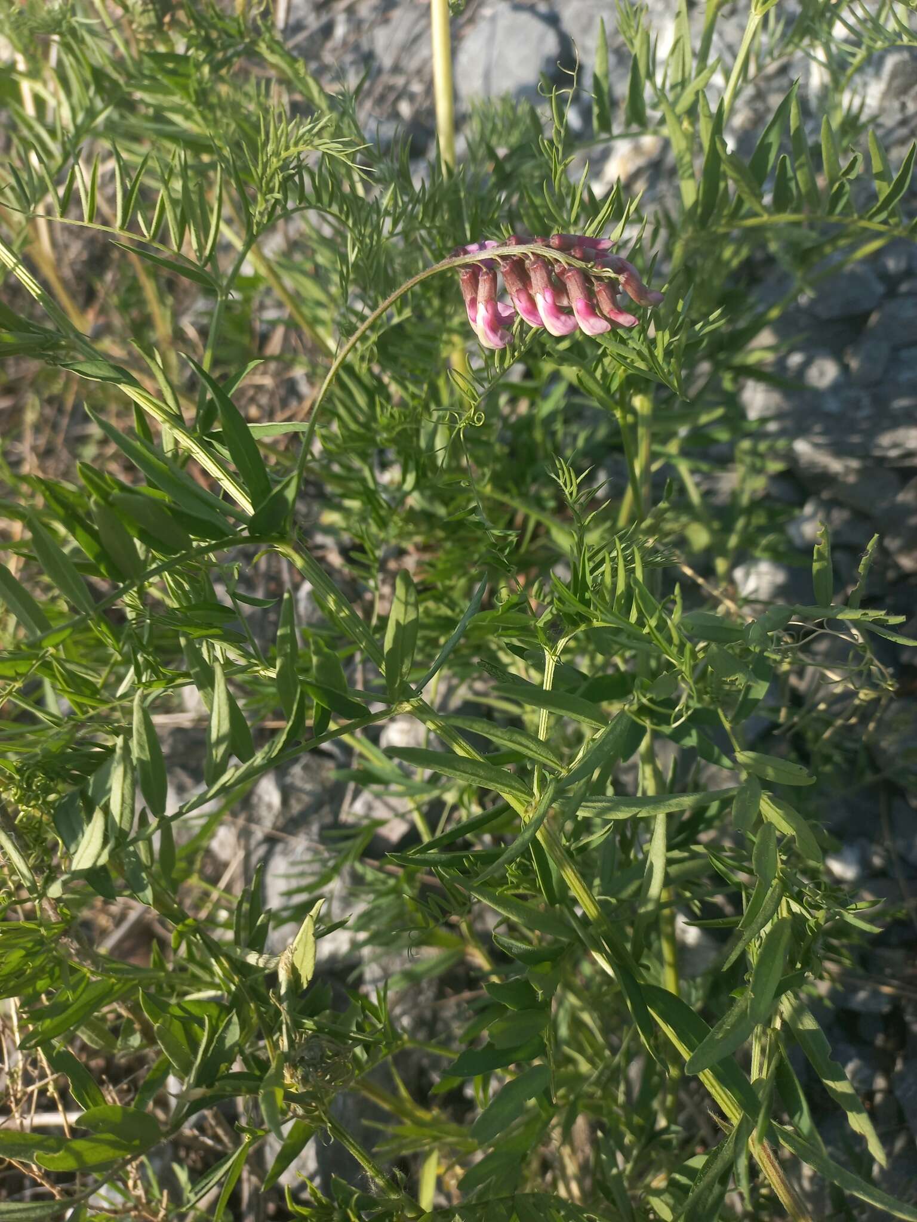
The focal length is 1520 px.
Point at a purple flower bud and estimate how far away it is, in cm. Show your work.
Position in the image: (491, 313)
Edge pixels: (486, 268), (495, 347)
Apparent size = √((495 − 486)² + (347 − 268)²) = 80 px
True size ≈ 1.4 cm
Distance from the camera = focal length × true size / apparent size = 1520 × 1.4 / 80 = 26.6 cm
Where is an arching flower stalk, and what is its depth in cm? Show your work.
Position in the image: (550, 287)
Edge pixels: (462, 290), (658, 292)
Apparent size = √((658 − 462)² + (292 − 290)²) = 196 px
True size ≈ 3.3 cm
Distance from the camera = focal length × true size / apparent size = 1520 × 3.3 / 196 = 25.6 cm
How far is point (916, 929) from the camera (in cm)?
37.6
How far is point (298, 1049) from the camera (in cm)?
25.4
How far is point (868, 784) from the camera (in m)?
0.40
